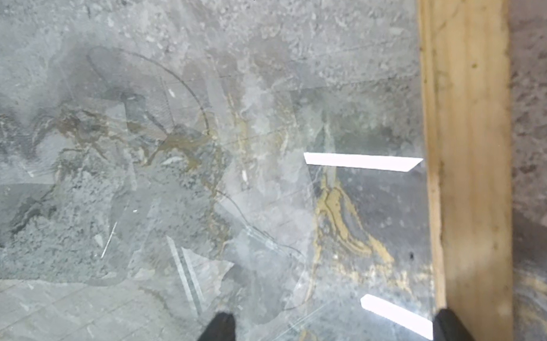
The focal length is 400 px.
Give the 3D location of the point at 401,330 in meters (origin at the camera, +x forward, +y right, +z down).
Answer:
(0.128, 0.041, 0.046)

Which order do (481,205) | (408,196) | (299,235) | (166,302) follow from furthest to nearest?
1. (166,302)
2. (299,235)
3. (408,196)
4. (481,205)

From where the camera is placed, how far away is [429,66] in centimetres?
8.2

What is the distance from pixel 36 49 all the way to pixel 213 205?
0.317 ft

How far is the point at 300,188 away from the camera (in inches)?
5.05

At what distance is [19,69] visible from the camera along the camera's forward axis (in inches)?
7.23

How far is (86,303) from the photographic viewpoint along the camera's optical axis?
0.223m

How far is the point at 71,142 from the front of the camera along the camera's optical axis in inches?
7.18

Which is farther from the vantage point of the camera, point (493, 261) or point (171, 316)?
point (171, 316)

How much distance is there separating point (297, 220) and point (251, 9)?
64mm

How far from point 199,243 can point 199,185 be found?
0.076 feet

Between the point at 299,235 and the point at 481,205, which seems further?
the point at 299,235

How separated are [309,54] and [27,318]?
0.774ft

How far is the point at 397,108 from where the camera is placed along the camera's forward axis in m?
0.102

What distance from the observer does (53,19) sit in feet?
0.529

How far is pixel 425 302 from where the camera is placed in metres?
0.119

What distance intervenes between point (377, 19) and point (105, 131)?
0.389ft

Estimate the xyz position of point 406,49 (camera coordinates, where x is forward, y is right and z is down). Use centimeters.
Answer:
(9.4, 3.4, -2.9)

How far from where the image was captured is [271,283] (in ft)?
0.493

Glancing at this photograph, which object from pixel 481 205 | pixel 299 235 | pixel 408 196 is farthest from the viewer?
pixel 299 235

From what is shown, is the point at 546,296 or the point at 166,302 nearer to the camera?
the point at 546,296

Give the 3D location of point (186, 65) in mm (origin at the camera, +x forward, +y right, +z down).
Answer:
(135, -28, -34)

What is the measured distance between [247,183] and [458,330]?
3.06 inches
